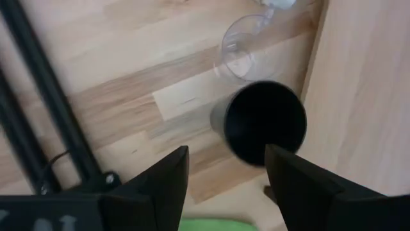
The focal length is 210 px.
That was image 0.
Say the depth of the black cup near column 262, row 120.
267 millimetres
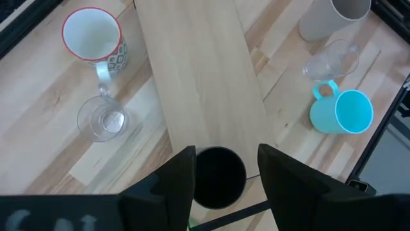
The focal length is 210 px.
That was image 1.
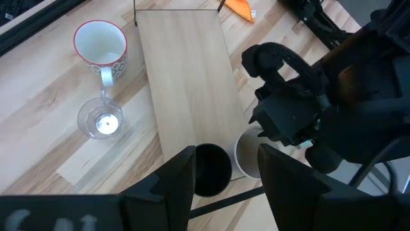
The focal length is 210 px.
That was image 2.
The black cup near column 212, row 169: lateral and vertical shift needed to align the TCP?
1 millimetre to the left, 137 millimetres down
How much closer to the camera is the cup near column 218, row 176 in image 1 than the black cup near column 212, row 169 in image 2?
56 millimetres
